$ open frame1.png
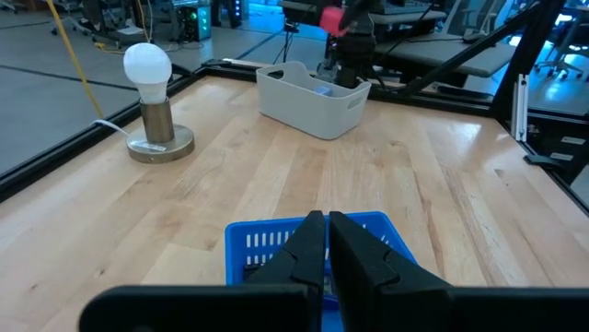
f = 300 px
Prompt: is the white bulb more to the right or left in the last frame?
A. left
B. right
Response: A

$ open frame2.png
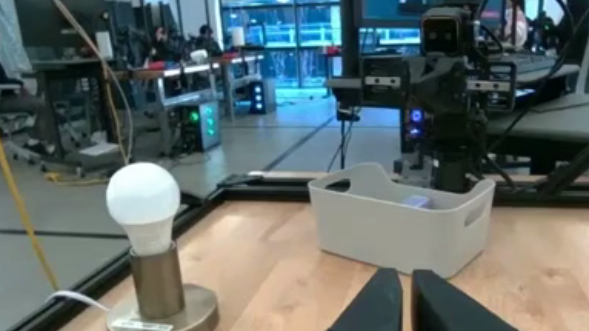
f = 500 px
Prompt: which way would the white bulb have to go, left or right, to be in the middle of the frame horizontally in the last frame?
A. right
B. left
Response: A

